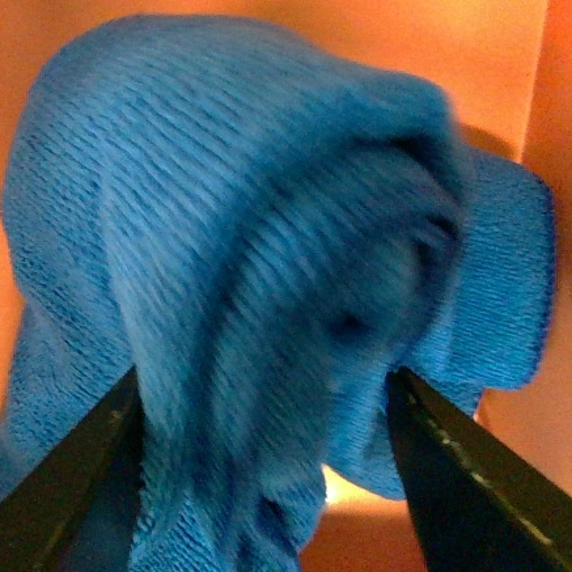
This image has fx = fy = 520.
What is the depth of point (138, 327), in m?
0.080
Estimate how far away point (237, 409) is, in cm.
8.2
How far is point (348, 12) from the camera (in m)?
0.165
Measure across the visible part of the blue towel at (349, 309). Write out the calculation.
Physical size ≈ 14.2 cm
Edges: (16, 278), (544, 328)
Apparent size = √((544 - 16)² + (328 - 278)²) = 530 px
